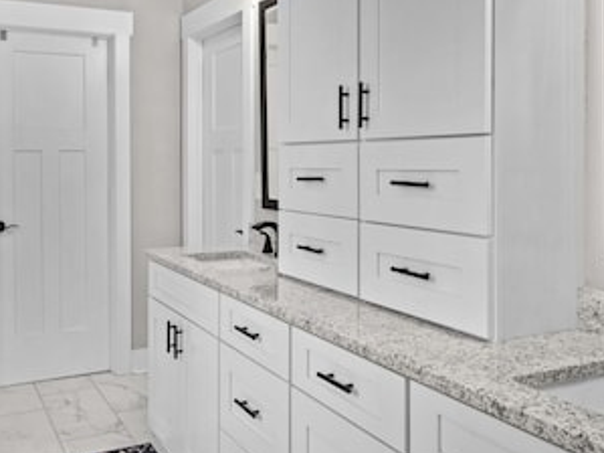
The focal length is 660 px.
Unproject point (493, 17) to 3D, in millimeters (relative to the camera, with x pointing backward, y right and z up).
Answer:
(-1584, 447, 496)

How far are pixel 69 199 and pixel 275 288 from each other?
6.55 ft

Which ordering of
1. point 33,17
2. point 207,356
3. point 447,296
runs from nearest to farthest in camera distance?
point 447,296 → point 207,356 → point 33,17

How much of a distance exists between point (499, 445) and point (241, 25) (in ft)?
8.45

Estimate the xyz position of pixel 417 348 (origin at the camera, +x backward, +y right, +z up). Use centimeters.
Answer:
(-157, 25, -27)

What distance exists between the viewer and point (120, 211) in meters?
3.82

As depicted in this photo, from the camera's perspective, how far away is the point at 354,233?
2.04 m

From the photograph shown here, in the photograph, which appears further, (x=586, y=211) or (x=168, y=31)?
(x=168, y=31)

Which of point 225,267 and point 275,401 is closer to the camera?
point 275,401

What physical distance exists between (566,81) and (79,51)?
2849mm

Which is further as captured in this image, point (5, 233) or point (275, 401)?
point (5, 233)

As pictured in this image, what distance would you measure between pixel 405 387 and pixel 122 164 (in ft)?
8.92

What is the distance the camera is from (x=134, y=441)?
3063 millimetres

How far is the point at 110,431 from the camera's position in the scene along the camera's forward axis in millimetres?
3163

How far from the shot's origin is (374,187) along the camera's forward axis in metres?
1.96

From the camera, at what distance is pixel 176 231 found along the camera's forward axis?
4074 millimetres

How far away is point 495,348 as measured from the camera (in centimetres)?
160

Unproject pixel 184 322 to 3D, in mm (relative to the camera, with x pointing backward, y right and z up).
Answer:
(-2547, -454, -361)

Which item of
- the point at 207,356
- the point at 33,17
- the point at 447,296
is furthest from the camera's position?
the point at 33,17

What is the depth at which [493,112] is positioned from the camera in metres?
1.61

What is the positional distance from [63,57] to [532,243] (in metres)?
2.92

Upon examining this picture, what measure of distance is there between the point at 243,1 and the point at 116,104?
1.08 m

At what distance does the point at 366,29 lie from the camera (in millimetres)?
1927
